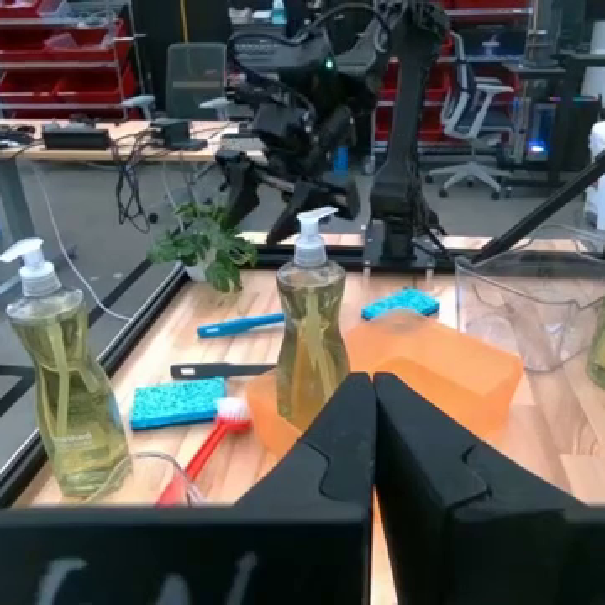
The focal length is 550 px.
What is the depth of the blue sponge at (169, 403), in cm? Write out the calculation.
True size ≈ 10.1 cm
Edges: (131, 409), (221, 397)
Size in pixels = √((221 − 131)² + (409 − 397)²) = 91 px
Depth = focal length × true size / size in pixels = 550 × 10.1 / 91 = 61.0 cm
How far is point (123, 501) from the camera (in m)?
0.514
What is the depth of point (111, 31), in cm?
427.2
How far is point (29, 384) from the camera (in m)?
2.093
